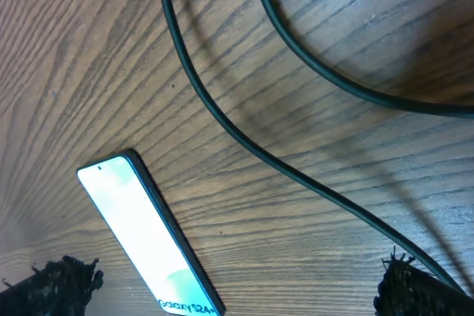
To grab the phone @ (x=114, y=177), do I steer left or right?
Left

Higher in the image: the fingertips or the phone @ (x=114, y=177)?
The phone @ (x=114, y=177)

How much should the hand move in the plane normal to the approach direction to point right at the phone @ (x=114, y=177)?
Left by 9.3 centimeters, down by 3.1 centimeters

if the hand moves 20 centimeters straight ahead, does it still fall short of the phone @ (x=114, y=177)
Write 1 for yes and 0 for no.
0

